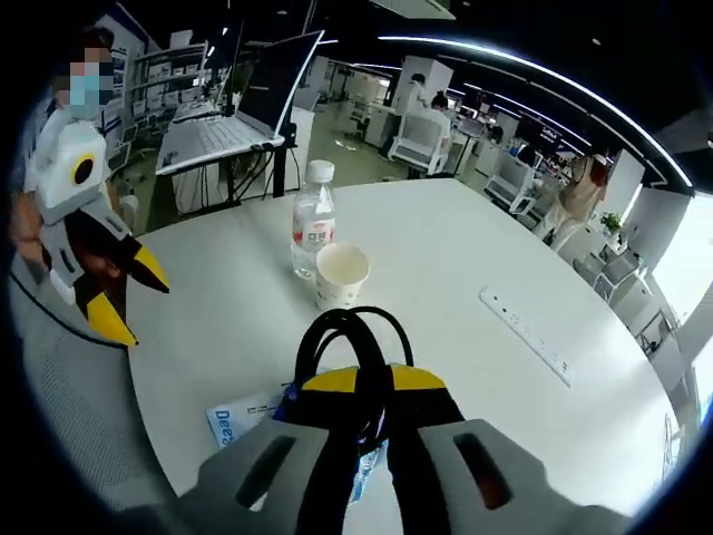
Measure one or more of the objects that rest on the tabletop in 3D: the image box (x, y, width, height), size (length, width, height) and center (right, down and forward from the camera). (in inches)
1. white paper cup: [315, 243, 55, 68], [2.8, 2.5, 3.1], [-0.9, 0.9, 12.5] in

